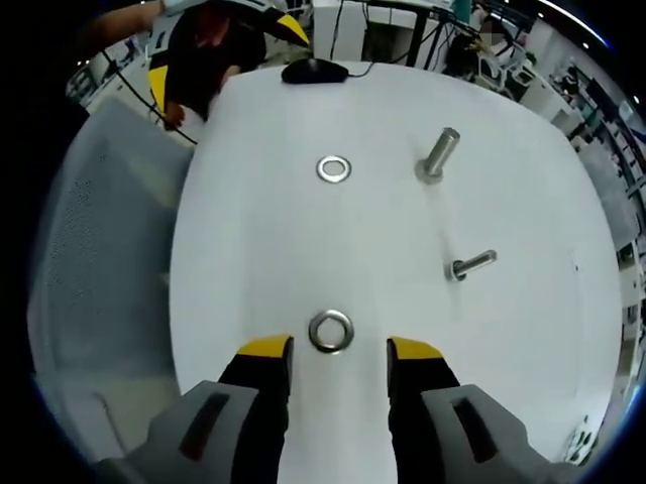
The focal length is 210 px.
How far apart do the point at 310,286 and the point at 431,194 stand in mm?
152

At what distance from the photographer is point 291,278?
0.171 m

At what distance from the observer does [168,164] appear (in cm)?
19.6

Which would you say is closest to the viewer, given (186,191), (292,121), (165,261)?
(165,261)

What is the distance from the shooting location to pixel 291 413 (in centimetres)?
13.3

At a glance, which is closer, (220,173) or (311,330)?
(311,330)

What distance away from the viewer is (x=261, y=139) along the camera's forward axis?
0.224 meters

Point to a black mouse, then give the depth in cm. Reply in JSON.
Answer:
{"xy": [315, 71], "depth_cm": 25.3}

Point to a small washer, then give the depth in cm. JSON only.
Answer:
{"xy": [332, 331], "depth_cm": 15.7}

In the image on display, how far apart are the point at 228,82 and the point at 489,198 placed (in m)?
0.473

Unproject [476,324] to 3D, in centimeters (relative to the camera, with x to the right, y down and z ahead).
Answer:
(13.7, 7.3, 15.7)

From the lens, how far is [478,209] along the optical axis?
198mm

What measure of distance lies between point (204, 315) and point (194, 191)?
0.447 ft

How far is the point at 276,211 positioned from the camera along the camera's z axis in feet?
0.628

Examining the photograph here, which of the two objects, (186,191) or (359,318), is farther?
(186,191)

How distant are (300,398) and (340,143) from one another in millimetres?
253

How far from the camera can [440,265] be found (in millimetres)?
176

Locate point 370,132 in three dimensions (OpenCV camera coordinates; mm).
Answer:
(49, -136, 229)

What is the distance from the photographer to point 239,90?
27.2 centimetres
